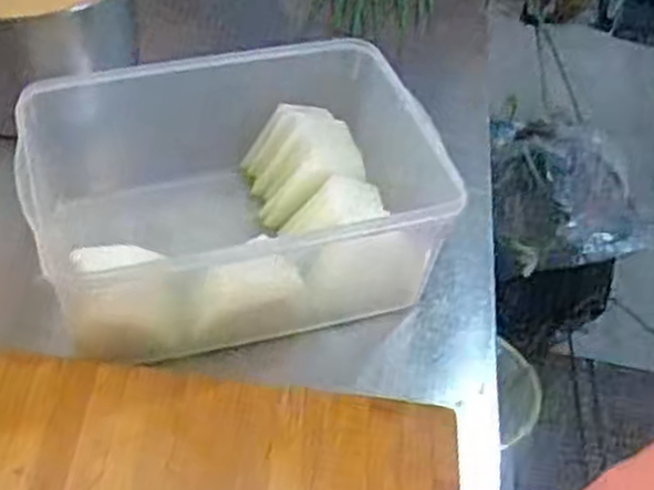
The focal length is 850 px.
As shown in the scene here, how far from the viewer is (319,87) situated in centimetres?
64.8

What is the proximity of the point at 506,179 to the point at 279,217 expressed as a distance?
3.037 feet

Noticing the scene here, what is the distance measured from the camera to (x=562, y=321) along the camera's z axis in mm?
1463

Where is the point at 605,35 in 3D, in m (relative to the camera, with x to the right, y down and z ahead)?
(0.681, -0.518, 2.241)

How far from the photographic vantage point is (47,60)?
667 millimetres

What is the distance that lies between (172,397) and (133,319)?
2.12 inches

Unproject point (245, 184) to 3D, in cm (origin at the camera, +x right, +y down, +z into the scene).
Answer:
(-6.8, -4.8, 67.9)

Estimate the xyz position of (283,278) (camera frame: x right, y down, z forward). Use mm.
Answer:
(-29, 21, 533)

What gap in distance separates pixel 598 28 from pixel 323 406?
191.7 centimetres

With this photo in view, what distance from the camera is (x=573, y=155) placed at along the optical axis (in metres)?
1.356

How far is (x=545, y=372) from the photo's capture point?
5.271ft

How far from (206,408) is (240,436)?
2.7cm

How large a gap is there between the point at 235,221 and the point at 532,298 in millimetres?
816

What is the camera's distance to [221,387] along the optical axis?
51.0 centimetres

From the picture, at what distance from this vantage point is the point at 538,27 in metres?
2.051

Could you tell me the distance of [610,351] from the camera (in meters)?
1.624

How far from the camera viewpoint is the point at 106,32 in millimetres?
679
